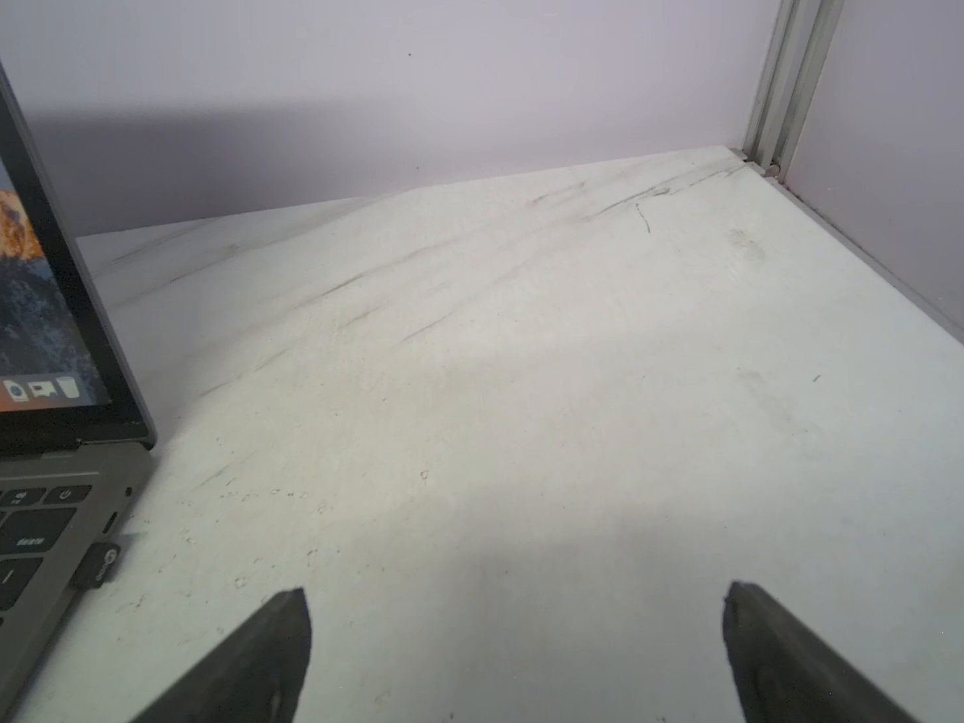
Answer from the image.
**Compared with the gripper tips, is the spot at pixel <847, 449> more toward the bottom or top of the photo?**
Top.

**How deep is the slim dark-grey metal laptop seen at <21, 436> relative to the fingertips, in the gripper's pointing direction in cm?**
About 9.5 centimetres.

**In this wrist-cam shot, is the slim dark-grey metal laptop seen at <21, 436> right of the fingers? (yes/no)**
No.

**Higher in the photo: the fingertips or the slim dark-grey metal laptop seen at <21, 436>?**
The slim dark-grey metal laptop seen at <21, 436>.

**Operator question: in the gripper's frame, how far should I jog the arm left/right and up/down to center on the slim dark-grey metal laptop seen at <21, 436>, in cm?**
21.6 centimetres left, 2.7 centimetres down.

